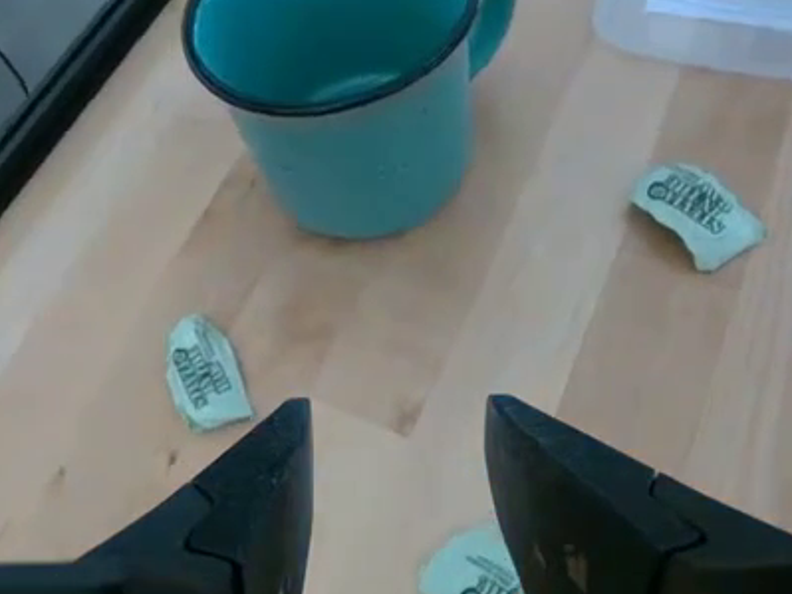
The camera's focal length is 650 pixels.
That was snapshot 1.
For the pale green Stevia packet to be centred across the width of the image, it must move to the left.
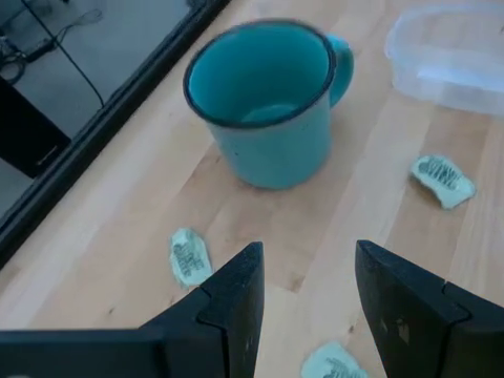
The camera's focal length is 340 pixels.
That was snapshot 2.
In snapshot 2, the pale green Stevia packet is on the right.
